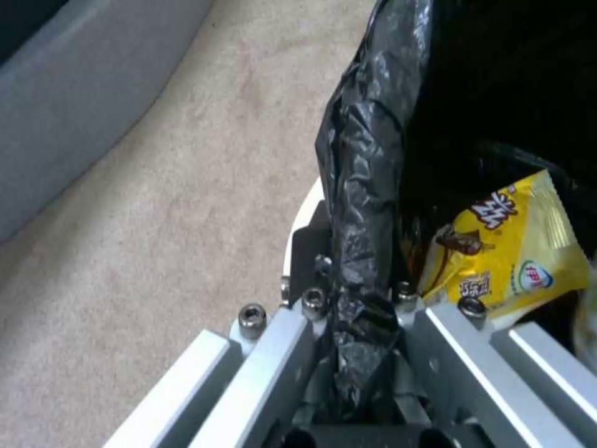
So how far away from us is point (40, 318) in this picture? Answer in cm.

The camera is 44.3 centimeters from point (40, 318).

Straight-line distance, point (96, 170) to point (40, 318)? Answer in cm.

The distance is about 21.6 centimeters.

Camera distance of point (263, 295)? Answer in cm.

Somewhere near 42.1 centimeters.

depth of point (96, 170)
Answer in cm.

I'd say 56.3 centimeters.

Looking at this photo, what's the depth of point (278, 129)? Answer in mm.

About 556 millimeters.

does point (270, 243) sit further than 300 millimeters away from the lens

Yes.

